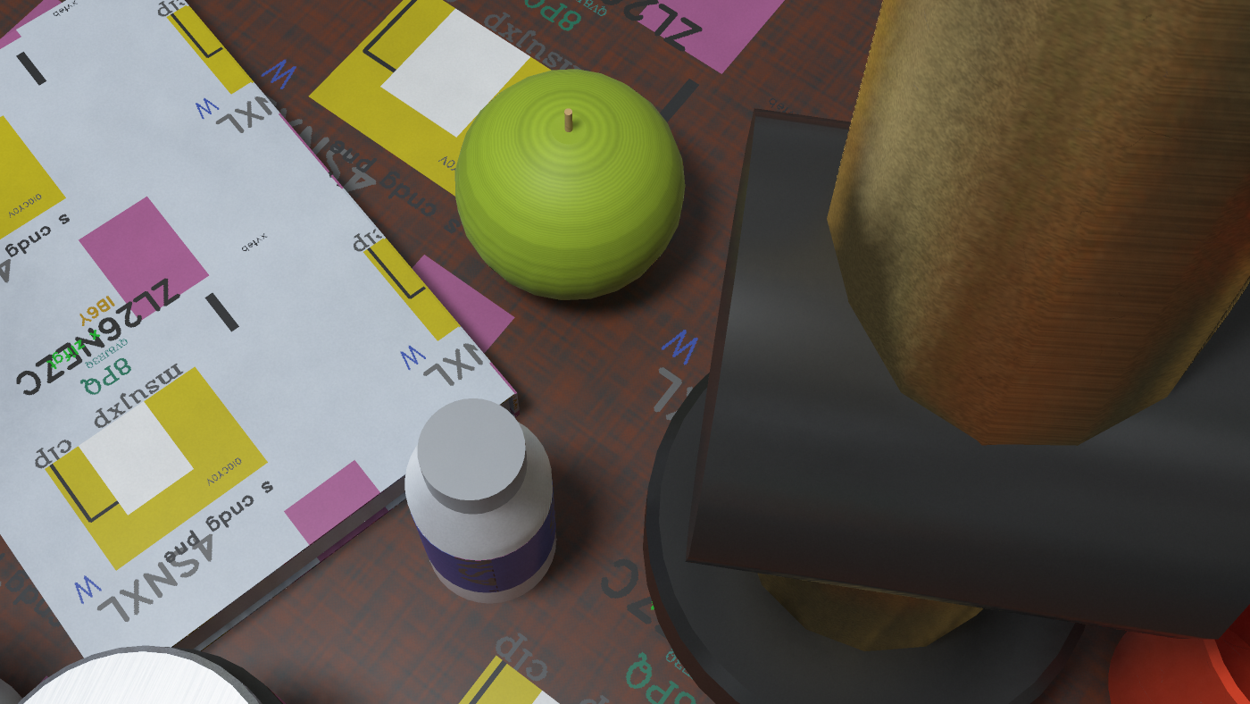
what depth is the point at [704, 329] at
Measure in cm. About 51.9 centimetres
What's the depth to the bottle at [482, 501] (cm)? About 39.8 centimetres
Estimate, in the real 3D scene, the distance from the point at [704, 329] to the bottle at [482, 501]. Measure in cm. About 14.7 centimetres
